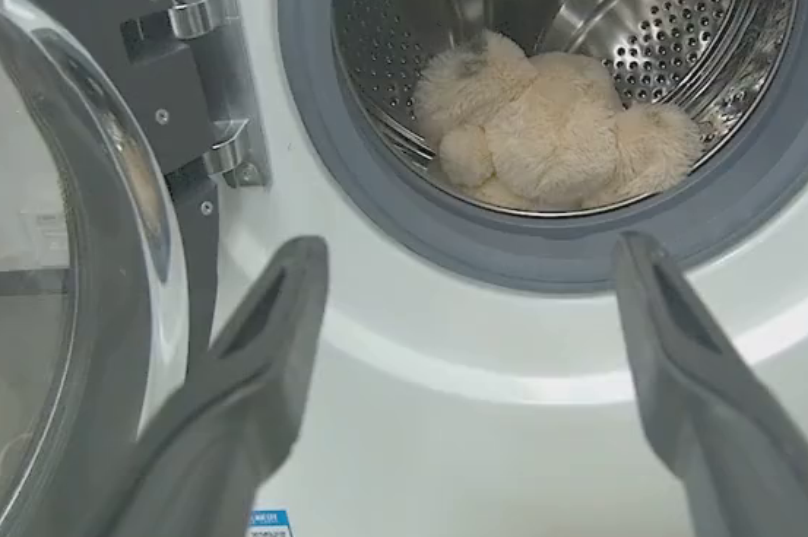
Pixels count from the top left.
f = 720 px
Input: I need the width of the plush laundry. Measure in inches.
Output: The plush laundry: about 4.8 inches.
Input: Longest side of the plush laundry — how long, in inches?
Output: 8.3 inches or so.
